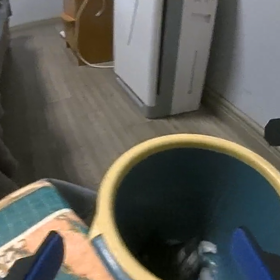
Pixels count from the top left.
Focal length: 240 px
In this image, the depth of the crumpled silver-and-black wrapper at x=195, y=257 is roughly 396mm.
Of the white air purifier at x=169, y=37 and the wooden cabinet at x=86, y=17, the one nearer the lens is the white air purifier.
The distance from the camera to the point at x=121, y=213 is 320mm.
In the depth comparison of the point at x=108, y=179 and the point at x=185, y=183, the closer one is the point at x=108, y=179.
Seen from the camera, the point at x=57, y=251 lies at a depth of 97mm.
